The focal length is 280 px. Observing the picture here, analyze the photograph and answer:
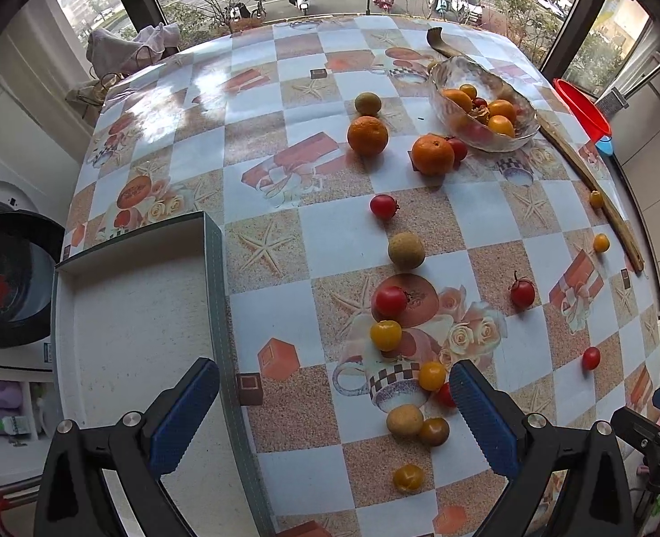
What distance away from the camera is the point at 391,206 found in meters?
0.211

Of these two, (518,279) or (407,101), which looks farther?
(407,101)

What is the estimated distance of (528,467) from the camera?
0.137 feet

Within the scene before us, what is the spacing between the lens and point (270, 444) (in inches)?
6.93

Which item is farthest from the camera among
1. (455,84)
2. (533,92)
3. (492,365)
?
(533,92)

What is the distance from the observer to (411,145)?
246 mm

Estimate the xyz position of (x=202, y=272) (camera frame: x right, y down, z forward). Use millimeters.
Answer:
(-106, 2, 214)

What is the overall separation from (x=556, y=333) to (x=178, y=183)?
0.398m

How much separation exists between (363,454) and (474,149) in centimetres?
30.2

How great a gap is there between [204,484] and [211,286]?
167 mm

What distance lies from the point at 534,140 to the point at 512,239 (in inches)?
6.52

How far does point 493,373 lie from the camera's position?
0.183 m

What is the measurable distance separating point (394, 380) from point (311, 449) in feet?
0.269

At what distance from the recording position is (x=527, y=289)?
183 millimetres

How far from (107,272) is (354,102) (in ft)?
1.040

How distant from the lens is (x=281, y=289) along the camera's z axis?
0.210 m

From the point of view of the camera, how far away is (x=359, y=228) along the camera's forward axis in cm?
22.2

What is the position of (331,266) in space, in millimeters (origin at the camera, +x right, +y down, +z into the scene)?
(1, -2, 214)

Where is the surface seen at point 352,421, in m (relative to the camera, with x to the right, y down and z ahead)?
(0.016, 0.112, 0.180)

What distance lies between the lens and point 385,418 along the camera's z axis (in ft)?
0.590

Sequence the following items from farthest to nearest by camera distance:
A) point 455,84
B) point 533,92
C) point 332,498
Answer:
1. point 533,92
2. point 455,84
3. point 332,498

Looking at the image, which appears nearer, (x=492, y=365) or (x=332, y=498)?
(x=332, y=498)

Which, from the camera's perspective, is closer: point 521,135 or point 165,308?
point 165,308
